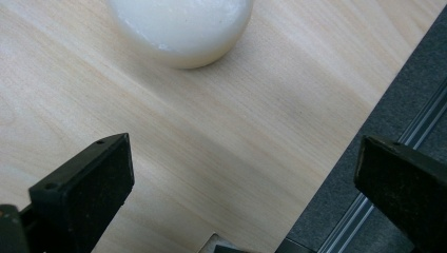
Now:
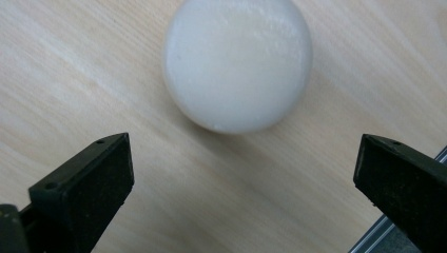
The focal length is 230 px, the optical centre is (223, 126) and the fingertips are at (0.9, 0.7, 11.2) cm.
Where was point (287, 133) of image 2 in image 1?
[239, 79]
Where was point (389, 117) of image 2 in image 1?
[335, 64]
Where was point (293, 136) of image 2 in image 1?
[247, 83]
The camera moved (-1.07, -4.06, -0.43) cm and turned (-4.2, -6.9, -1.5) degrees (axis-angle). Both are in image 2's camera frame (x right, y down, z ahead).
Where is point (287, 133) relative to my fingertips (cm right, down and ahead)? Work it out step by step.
In image 1: (239, 79)
Lens distortion: small
Without the rotation = (239, 79) rotated by (4.2, 6.9, 1.5) degrees = (269, 61)
Disparity in y = 61 - 133 = -72 px
Pixels from centre = 61 - 126 = -65 px
Depth = (focal length * move down - pixels from centre * move ahead) / disparity = (230 * (-4.06) - (-65) * (-0.43)) / (-72) = (-933.8 - 27.95) / (-72) = -961.75 / (-72) = 13.4 cm
Right of the camera = (x - centre x) * depth / focal length = (287 - 223) * 13.4 / 230 = 3.7 cm
Down from the camera = (y - centre y) * depth / focal length = (133 - 126) * 13.4 / 230 = 0.4 cm
From the fingertips = (right, down, depth) - fingertips = (3.7, 0.4, 13.4) - (0.9, 0.7, 11.2) = (2.8, -0.3, 2.2) cm
If I closed now, would that point be between the fingertips? no
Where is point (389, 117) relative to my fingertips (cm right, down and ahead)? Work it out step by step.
In image 1: (335, 64)
Lens distortion: small
Without the rotation = (335, 64) rotated by (4.2, 6.9, 1.5) degrees = (377, 44)
Disparity in y = 44 - 117 = -73 px
Pixels from centre = 44 - 126 = -82 px
Depth = (focal length * move down - pixels from centre * move ahead) / disparity = (230 * (-4.06) - (-82) * (-0.43)) / (-73) = (-933.8 - 35.26) / (-73) = -969.06 / (-73) = 13.3 cm
Right of the camera = (x - centre x) * depth / focal length = (389 - 223) * 13.3 / 230 = 9.6 cm
Down from the camera = (y - centre y) * depth / focal length = (117 - 126) * 13.3 / 230 = -0.5 cm
From the fingertips = (right, down, depth) - fingertips = (9.6, -0.5, 13.3) - (0.9, 0.7, 11.2) = (8.7, -1.2, 2.1) cm
If I closed now, would that point be between the fingertips? no
